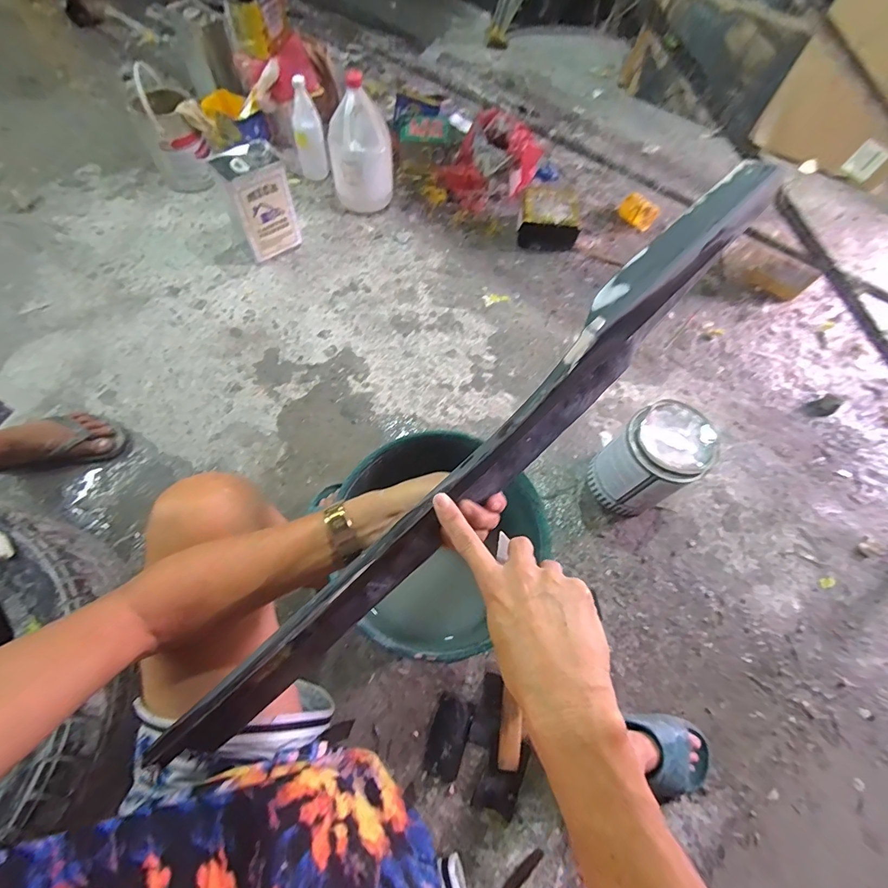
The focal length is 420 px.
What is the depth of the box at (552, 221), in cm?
127.6
